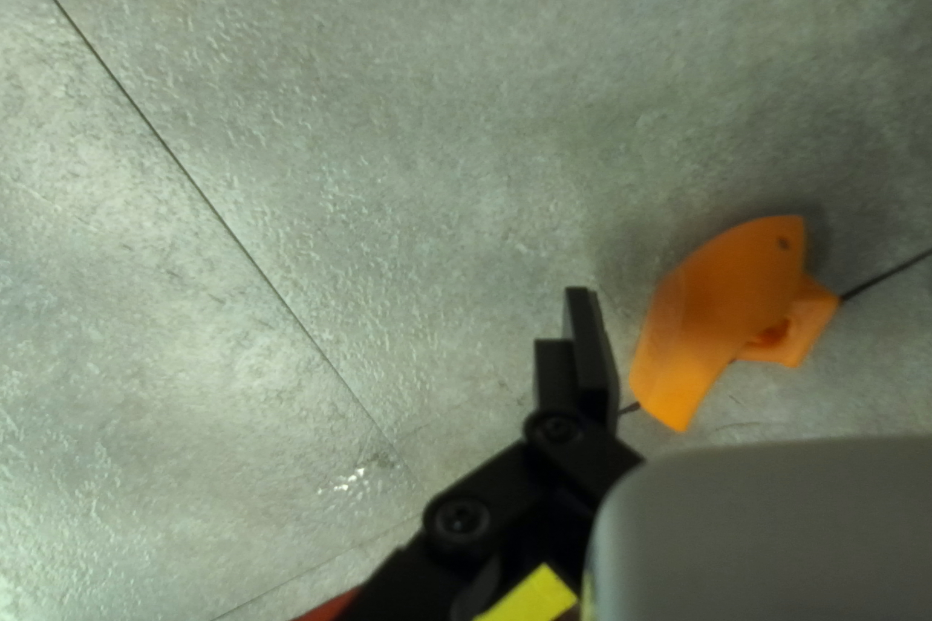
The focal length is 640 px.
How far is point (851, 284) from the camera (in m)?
0.179
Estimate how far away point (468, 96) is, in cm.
16.0
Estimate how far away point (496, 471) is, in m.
0.105
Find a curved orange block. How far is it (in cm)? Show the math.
Location: (701, 312)
Opposite edges: (629, 373), (806, 272)
Apparent span = sqrt((806 - 629)^2 + (373 - 272)^2) = 204 px
Actual span: about 5.1 cm
Distance from the camera = focal length * actual span / apparent span = 640 * 5.1 / 204 = 16.0 cm
